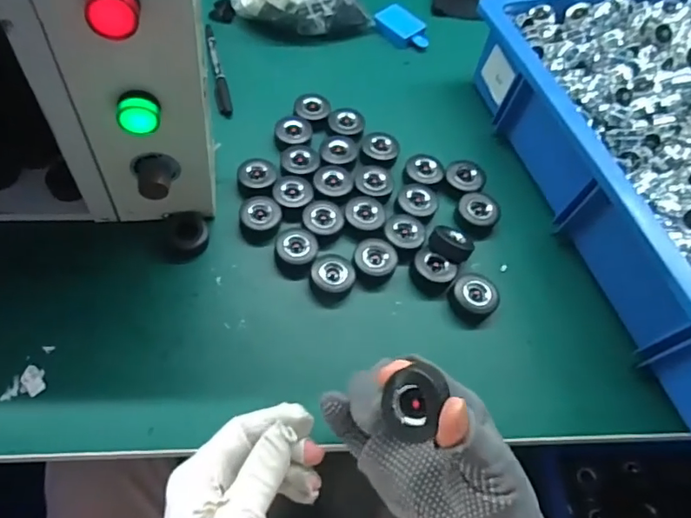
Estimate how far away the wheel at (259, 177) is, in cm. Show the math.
Edge pixels: (236, 177), (276, 177)
Physical size ~ 3.8 cm
Size in pixels = 276 - 236 = 40 px
Focal length ~ 510 px
Distance from the camera = focal length * physical size / size in pixels = 510 * 3.8 / 40 = 48.5 cm
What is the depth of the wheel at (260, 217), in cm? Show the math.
Edge pixels: (259, 195), (259, 244)
Physical size ~ 4.5 cm
Size in pixels = 244 - 195 = 49 px
Distance from the camera = focal length * physical size / size in pixels = 510 * 4.5 / 49 = 46.8 cm
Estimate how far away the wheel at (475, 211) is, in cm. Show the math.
Edge pixels: (455, 214), (500, 214)
Physical size ~ 4.3 cm
Size in pixels = 500 - 455 = 45 px
Distance from the camera = focal length * physical size / size in pixels = 510 * 4.3 / 45 = 48.7 cm
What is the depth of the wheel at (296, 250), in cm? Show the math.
Edge pixels: (296, 227), (296, 279)
Physical size ~ 4.5 cm
Size in pixels = 279 - 227 = 52 px
Distance from the camera = focal length * physical size / size in pixels = 510 * 4.5 / 52 = 44.1 cm
